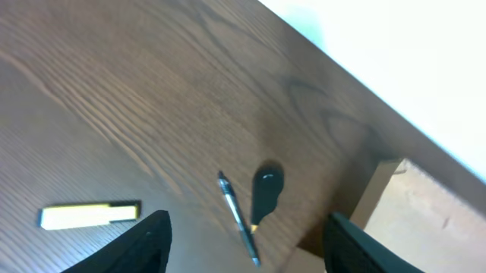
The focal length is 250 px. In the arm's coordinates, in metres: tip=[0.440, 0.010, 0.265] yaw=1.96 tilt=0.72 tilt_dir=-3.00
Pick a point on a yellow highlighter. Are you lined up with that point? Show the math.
Yellow highlighter: at (66, 216)
Spot straight below the gripper: (202, 203)
Gap right in the picture ≈ -0.169 m
Gap up in the picture ≈ -0.017 m
Picture right, in the arm's axes = (cos(yaw), sin(yaw)) = (cos(1.96), sin(1.96)) = (-0.379, 0.925)
Picture up, in the arm's axes = (-sin(yaw), cos(yaw)) = (-0.925, -0.379)
Move = gap right · picture right + gap up · picture up = -0.169 · (-0.379, 0.925) + (-0.017) · (-0.925, -0.379) = (0.080, -0.150) m
Target = tip + move = (0.440, 0.010) + (0.080, -0.150) = (0.520, -0.140) m
Length of the move = √(0.080² + (-0.150)²) = 0.170 m
Lined up (within 0.02 m)? 0.170 ≥ 0.02, so no
